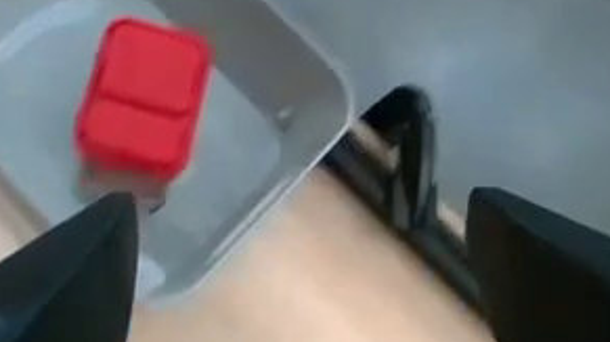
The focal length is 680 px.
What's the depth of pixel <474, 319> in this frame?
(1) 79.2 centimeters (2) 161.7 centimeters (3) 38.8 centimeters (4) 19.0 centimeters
(3) 38.8 centimeters
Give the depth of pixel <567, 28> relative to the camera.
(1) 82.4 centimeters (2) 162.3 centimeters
(2) 162.3 centimeters
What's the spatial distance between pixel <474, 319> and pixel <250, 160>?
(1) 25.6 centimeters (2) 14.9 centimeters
(2) 14.9 centimeters
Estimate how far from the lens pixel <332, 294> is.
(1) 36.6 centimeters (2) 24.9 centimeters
(1) 36.6 centimeters
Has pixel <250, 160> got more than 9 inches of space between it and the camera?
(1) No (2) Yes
(2) Yes
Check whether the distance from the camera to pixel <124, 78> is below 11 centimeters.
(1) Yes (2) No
(2) No
